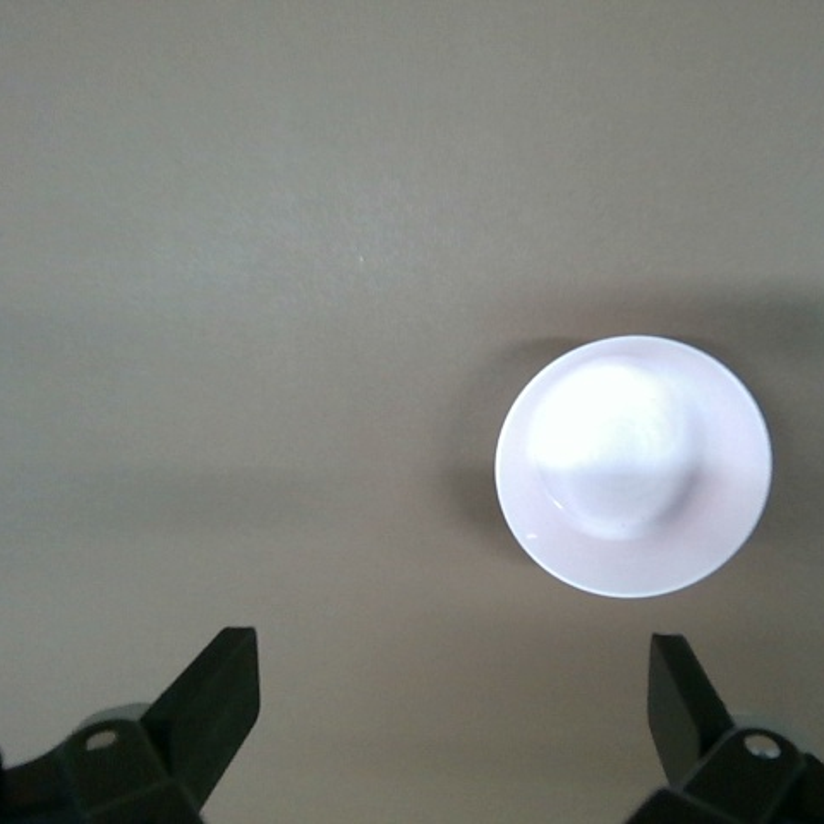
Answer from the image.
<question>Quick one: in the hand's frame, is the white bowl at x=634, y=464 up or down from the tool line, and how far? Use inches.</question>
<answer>For the arm to point straight at the white bowl at x=634, y=464, its up/down shift in the tool frame is 1.0 inches up.</answer>
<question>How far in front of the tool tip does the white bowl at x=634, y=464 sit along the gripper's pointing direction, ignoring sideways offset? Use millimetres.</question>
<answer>About 165 millimetres along the axis.</answer>
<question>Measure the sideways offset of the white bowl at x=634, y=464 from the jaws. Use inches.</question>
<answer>Roughly 3.1 inches right for the white bowl at x=634, y=464.</answer>
